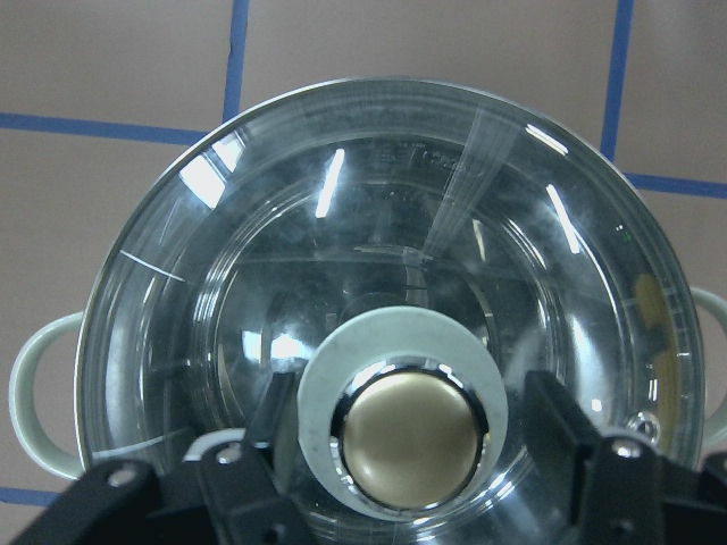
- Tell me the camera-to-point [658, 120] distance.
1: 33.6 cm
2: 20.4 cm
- 1
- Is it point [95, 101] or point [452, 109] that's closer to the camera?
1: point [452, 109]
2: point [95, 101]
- 1
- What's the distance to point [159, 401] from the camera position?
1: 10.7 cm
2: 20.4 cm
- 2
